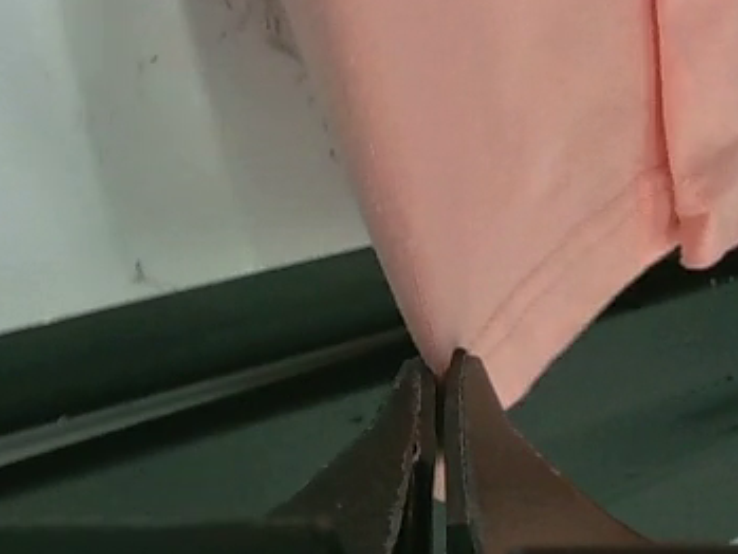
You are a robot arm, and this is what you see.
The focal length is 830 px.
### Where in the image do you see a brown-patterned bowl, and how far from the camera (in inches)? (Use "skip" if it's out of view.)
skip

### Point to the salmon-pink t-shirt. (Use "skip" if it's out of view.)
column 607, row 22

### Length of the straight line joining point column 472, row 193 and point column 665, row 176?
2.3 in

